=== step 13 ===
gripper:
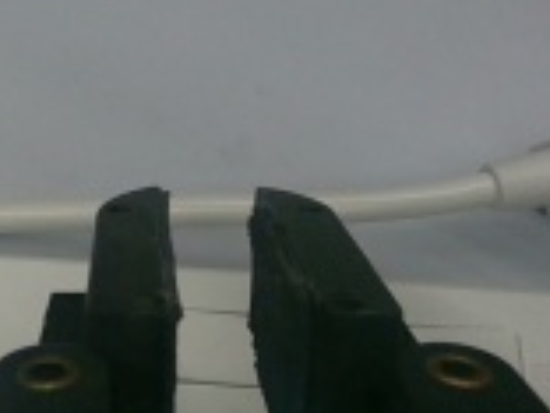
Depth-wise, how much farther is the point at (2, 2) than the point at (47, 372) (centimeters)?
14.1
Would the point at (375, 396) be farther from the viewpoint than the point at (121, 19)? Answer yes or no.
No.
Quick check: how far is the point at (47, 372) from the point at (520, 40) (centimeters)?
17.8
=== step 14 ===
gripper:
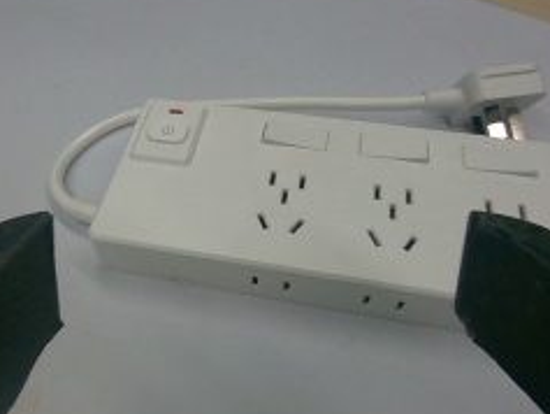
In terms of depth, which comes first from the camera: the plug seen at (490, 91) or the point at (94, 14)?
plug seen at (490, 91)
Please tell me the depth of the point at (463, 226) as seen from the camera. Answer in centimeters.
20.9
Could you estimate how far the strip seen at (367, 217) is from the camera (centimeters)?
21.0
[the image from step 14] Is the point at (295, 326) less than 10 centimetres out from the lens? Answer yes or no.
No.
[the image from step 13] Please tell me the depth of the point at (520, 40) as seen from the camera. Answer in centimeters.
21.6
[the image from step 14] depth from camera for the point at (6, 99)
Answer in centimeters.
28.2
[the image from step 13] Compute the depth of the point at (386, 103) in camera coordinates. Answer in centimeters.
20.3
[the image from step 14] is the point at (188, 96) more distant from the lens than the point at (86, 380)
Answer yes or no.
Yes.
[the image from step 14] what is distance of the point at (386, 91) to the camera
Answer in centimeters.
29.5
